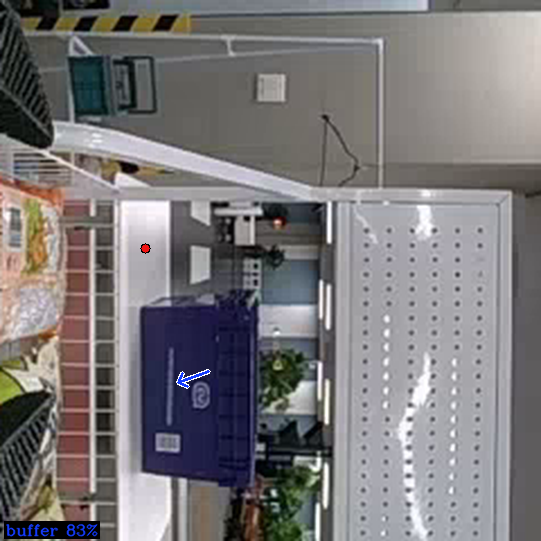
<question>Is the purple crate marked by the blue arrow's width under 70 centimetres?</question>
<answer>yes</answer>
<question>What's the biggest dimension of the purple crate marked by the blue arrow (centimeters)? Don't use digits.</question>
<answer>fifty-two centimetres</answer>
